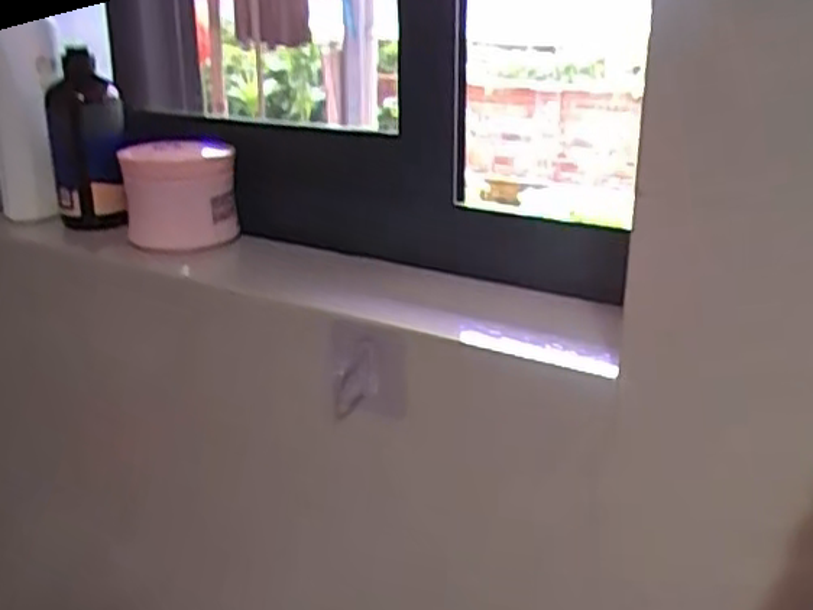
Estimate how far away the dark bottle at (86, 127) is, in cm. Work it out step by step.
Edge pixels: (82, 46), (88, 229)
True size ≈ 17.7 cm
Size in pixels = sqrt((88 - 82)^2 + (229 - 46)^2) = 183 px
Focal length ≈ 860 px
Distance = focal length * true size / size in pixels = 860 * 17.7 / 183 = 83.2 cm
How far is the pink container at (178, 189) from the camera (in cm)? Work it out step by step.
Edge pixels: (125, 196), (234, 196)
True size ≈ 10.0 cm
Size in pixels = 234 - 125 = 109 px
Distance = focal length * true size / size in pixels = 860 * 10.0 / 109 = 78.9 cm
